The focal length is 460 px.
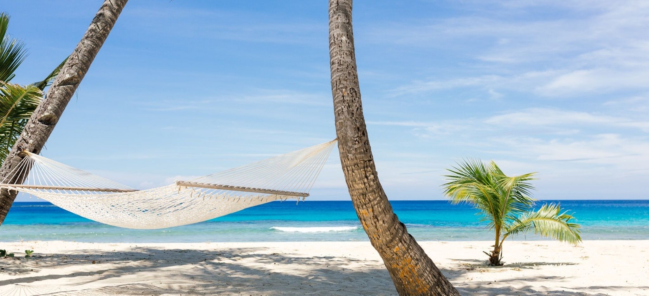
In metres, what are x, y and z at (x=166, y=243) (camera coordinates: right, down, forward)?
(-2.71, 1.63, 7.96)

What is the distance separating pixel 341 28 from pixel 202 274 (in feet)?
7.96

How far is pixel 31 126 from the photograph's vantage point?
3643 millimetres

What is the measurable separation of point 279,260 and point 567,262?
3.04m

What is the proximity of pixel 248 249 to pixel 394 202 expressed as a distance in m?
42.5

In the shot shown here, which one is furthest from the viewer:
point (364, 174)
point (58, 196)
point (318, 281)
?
point (318, 281)

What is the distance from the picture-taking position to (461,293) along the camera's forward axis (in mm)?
3230

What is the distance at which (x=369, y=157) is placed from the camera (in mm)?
2379

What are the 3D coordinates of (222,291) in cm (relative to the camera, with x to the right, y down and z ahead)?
(-70, 99, 320)

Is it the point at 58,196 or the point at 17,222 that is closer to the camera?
the point at 58,196

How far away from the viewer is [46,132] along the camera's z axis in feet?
12.0

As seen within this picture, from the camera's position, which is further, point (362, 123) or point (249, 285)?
point (249, 285)

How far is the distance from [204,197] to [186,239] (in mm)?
7911

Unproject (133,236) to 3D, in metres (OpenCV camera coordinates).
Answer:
(-4.38, 2.02, 10.66)

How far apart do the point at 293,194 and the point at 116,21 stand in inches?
87.4

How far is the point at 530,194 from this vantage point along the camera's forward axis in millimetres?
4500

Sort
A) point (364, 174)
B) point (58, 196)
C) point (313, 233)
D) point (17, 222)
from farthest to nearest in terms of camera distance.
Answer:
1. point (17, 222)
2. point (313, 233)
3. point (58, 196)
4. point (364, 174)

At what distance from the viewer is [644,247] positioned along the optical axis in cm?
637

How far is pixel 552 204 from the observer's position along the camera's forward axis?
497cm

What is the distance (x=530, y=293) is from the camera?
323cm

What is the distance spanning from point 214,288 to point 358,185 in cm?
156

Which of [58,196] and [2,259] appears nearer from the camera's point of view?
[58,196]

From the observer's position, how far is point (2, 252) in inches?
177
